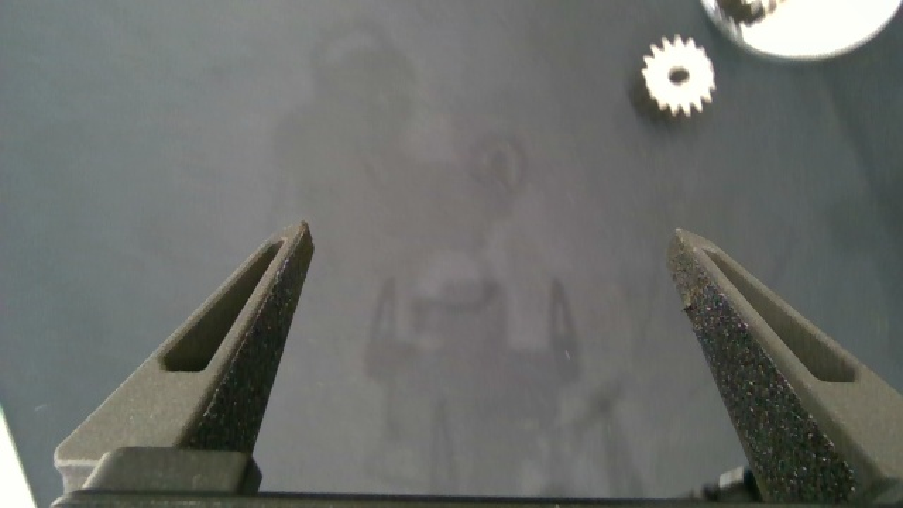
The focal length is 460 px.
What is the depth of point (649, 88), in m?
0.274
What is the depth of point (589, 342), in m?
0.294
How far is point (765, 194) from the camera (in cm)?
29.7
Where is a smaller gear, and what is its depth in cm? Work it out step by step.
Location: (679, 72)
Opposite edges: (676, 117), (681, 37)
Apparent size = sqrt((681 - 676)**2 + (117 - 37)**2) = 80 px
True size ~ 4.7 cm
Distance from the camera = focal length * true size / apparent size = 460 * 4.7 / 80 = 27.0 cm
